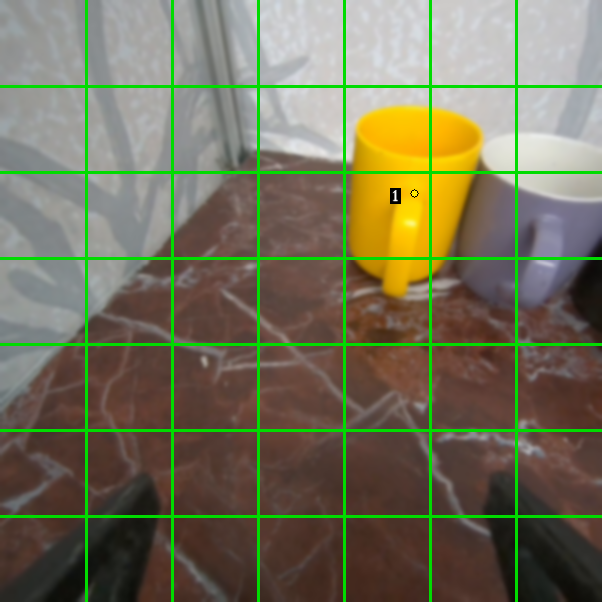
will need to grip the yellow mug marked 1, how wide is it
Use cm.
7.4
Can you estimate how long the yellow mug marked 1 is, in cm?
13.2
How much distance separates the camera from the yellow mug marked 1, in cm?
19.5
